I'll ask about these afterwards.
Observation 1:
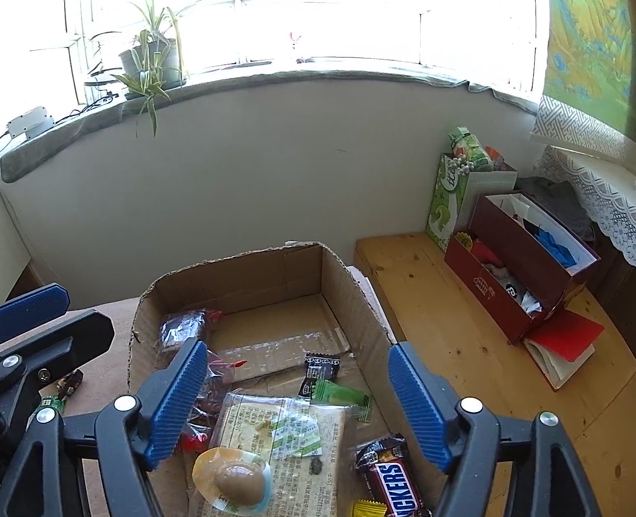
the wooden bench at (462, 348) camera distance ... 21 inches.
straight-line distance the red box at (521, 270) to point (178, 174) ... 30 inches.
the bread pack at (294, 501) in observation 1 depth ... 5 inches.
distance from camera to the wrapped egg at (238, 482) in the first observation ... 5 inches.
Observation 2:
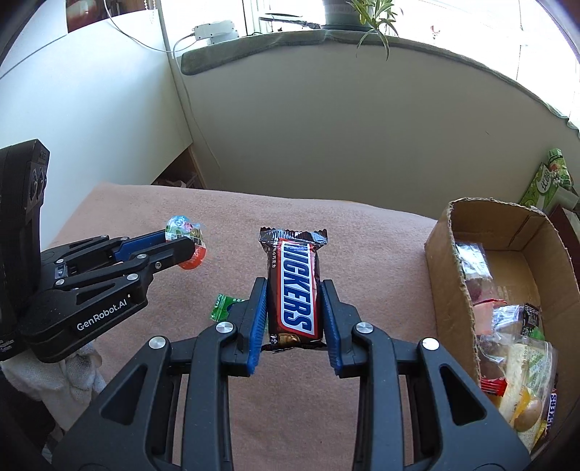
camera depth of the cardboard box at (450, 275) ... 5 inches.
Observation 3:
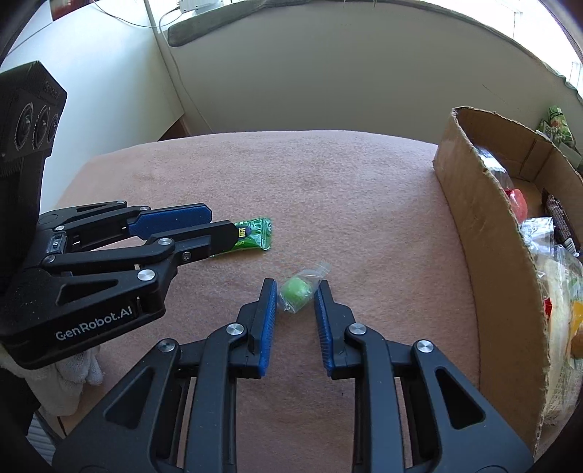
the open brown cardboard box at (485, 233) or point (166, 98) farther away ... Point (166, 98).
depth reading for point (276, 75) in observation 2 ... 18 inches.
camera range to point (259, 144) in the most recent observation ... 8 inches.
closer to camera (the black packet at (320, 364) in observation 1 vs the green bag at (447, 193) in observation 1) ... The black packet.
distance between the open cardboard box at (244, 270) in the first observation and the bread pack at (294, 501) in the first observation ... 8 inches.
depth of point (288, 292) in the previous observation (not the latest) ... 4 inches.
